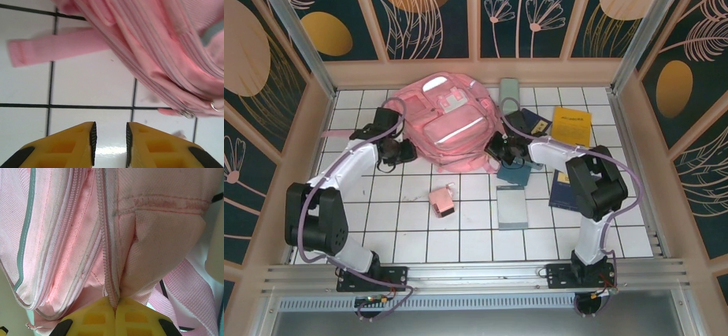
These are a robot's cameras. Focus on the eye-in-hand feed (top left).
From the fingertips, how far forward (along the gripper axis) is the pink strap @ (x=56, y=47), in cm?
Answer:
9.8 centimetres
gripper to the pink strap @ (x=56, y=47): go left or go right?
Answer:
Left
